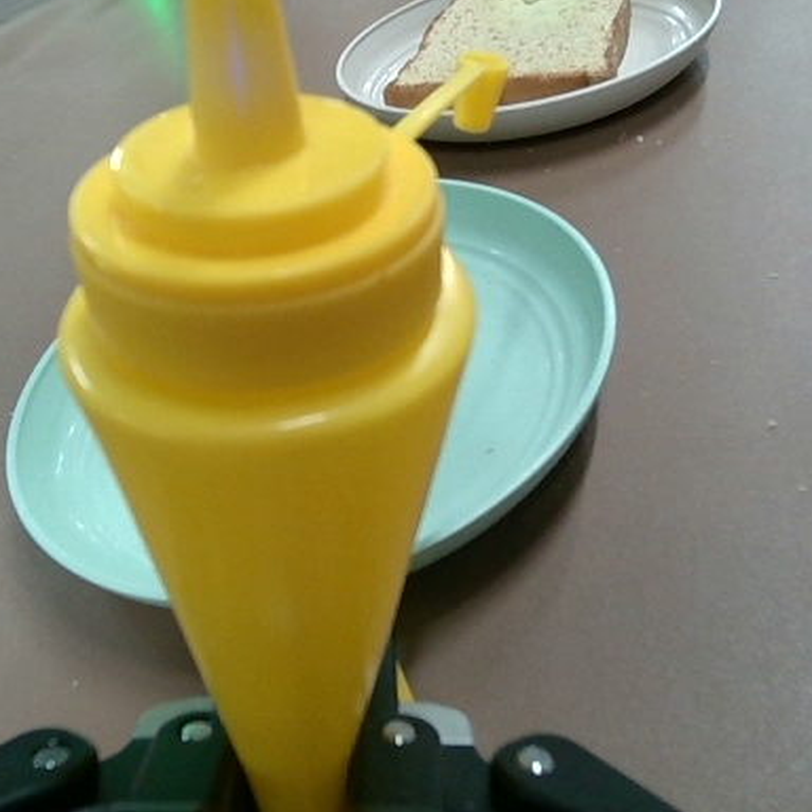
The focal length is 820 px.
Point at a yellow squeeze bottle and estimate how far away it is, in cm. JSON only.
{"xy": [271, 314], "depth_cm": 6.2}
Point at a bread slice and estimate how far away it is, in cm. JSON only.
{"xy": [557, 22], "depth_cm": 42.6}
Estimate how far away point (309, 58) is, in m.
0.54
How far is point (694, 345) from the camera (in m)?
0.26
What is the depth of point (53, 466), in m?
0.26
